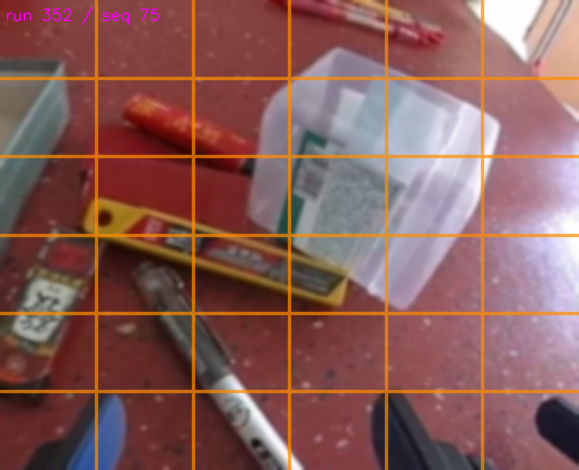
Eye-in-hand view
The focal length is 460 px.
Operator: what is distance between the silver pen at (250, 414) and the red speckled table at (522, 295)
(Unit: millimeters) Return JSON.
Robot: {"answer_mm": 157}
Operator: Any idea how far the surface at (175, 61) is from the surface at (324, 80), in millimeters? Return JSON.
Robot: {"answer_mm": 143}
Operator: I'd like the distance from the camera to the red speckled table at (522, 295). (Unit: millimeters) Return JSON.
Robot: {"answer_mm": 217}
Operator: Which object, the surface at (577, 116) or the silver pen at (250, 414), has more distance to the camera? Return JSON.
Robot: {"answer": "surface at (577, 116)"}
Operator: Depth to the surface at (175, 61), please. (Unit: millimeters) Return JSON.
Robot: {"answer_mm": 271}
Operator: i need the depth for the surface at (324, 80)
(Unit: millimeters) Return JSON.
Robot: {"answer_mm": 167}
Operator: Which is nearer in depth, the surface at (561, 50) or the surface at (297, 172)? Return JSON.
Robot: {"answer": "surface at (297, 172)"}
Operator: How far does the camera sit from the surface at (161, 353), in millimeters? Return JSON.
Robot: {"answer_mm": 155}
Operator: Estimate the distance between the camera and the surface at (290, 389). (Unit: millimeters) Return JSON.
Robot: {"answer_mm": 159}
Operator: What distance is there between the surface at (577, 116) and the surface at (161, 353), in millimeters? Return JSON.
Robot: {"answer_mm": 2212}
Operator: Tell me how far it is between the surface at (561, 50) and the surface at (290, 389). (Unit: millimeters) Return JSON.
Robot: {"answer_mm": 2027}
